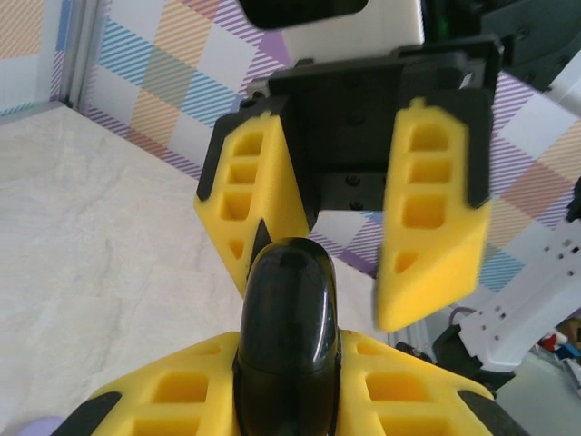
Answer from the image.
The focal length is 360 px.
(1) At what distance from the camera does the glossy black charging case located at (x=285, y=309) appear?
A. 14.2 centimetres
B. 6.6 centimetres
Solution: B
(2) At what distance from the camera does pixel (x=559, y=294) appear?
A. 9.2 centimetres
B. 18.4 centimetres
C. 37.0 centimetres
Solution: C
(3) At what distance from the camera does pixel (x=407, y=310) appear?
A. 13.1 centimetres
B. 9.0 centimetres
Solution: B
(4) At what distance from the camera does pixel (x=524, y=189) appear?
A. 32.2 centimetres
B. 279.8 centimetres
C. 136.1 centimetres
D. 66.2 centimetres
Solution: D
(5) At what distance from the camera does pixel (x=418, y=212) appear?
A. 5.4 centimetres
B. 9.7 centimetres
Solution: B
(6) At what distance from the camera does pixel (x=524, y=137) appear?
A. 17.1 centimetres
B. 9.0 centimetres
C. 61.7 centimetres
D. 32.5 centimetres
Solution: C
